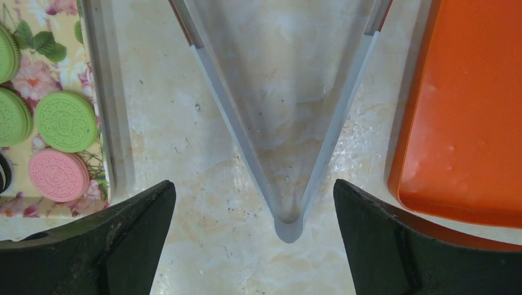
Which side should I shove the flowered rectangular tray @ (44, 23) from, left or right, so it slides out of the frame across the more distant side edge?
left

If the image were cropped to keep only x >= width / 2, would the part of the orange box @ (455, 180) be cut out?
no

